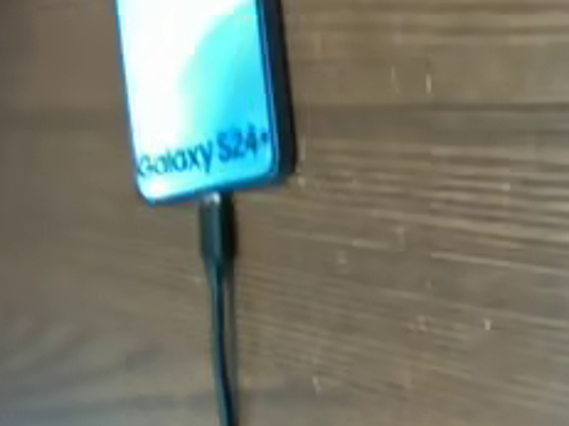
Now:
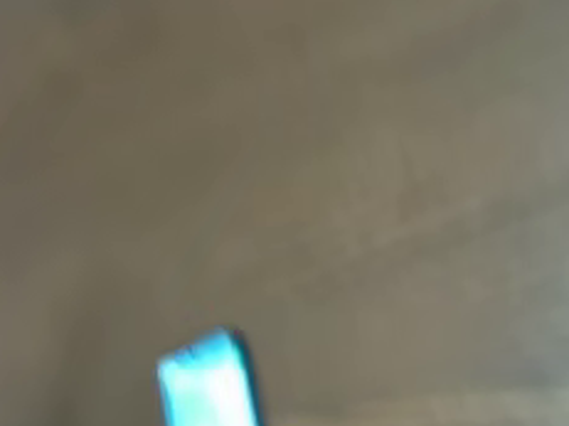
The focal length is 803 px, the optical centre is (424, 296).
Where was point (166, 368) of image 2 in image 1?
out of view
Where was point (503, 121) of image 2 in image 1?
out of view
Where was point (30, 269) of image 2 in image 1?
out of view
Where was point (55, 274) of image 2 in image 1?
out of view
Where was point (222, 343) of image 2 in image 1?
out of view
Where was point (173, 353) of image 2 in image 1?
out of view
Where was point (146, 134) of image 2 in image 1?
out of view
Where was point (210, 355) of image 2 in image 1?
out of view
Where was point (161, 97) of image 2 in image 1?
out of view
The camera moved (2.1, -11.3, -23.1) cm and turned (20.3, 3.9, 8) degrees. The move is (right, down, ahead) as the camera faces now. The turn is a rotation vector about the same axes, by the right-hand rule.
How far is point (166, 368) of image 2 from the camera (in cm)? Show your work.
Same point in image 1: out of view, so can't triangulate
Depth by eye ~ 55.1 cm
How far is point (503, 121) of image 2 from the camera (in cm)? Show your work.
Same point in image 1: out of view, so can't triangulate
Depth by eye ~ 44.5 cm
